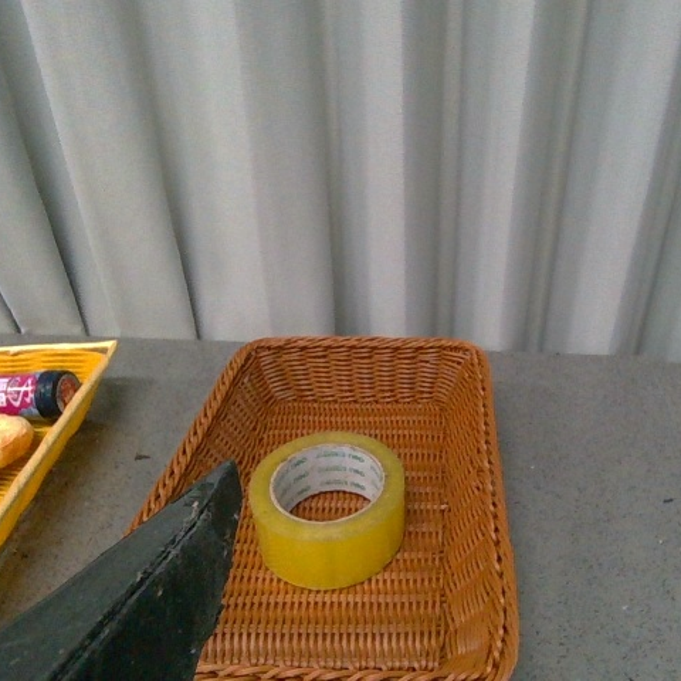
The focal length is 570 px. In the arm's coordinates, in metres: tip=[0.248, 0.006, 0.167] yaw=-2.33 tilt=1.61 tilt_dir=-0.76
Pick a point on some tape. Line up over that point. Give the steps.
Tape: at (335, 554)
Where the gripper would land: below the image
Error right in the image ≈ -0.066 m
Error up in the image ≈ 0.183 m
Image right, in the arm's axes = (cos(yaw), sin(yaw)) = (cos(-2.33), sin(-2.33)) = (-0.688, -0.725)
Image up, in the arm's axes = (-sin(yaw), cos(yaw)) = (0.725, -0.688)
Move = error right × image right + error up × image up = -0.066 × (-0.688, -0.725) + 0.183 × (0.725, -0.688) = (0.178, -0.078) m
Target = tip + move = (0.248, 0.006) + (0.178, -0.078) = (0.426, -0.072) m
Distance to move = √(0.178² + (-0.078)²) = 0.194 m
Lined up before moving (within 0.02 m)? 0.194 ≥ 0.02, so no
